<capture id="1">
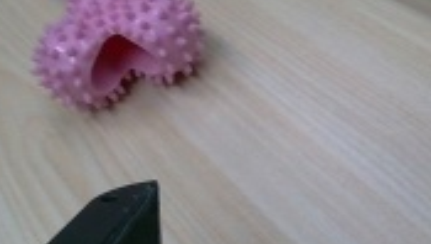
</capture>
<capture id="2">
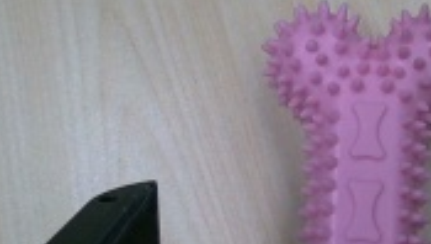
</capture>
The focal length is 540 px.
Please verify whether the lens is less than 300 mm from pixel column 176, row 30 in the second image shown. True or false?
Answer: True
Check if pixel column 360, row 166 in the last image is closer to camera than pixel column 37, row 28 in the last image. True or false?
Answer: True
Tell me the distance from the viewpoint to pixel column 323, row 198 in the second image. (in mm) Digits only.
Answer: 129
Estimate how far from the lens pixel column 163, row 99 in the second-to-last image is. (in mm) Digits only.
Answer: 197
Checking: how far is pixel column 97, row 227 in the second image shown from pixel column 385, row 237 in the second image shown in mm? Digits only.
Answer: 70
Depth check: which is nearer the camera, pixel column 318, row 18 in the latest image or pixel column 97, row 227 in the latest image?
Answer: pixel column 97, row 227 in the latest image
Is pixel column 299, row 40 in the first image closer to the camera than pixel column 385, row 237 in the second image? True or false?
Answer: False
